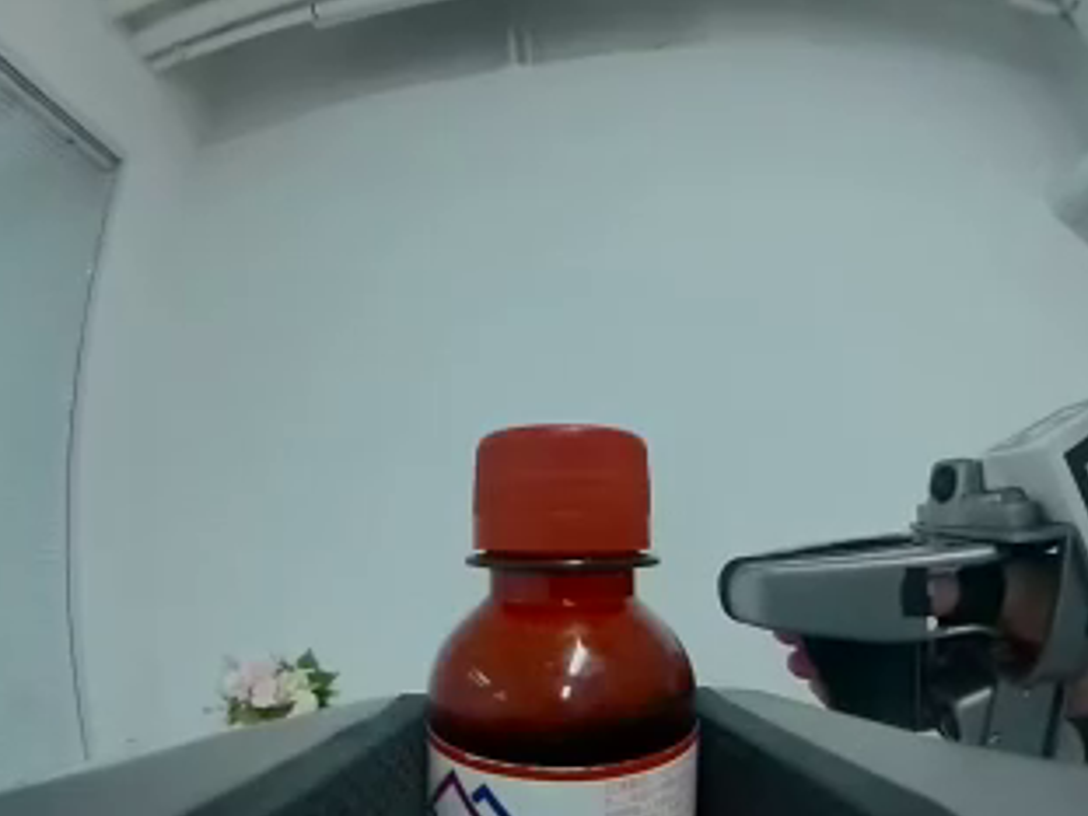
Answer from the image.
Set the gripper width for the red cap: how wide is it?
The span of the red cap from edge to edge is 0.030m.
